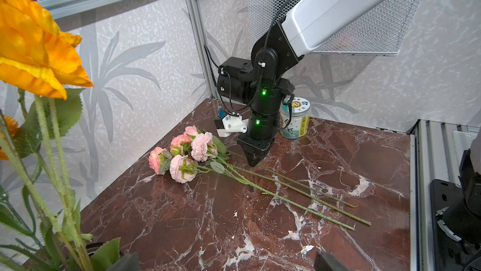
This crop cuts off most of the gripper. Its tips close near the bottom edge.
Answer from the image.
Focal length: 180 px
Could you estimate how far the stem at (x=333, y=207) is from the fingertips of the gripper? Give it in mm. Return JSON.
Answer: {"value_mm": 376}
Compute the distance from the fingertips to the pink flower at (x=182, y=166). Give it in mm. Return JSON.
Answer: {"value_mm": 412}
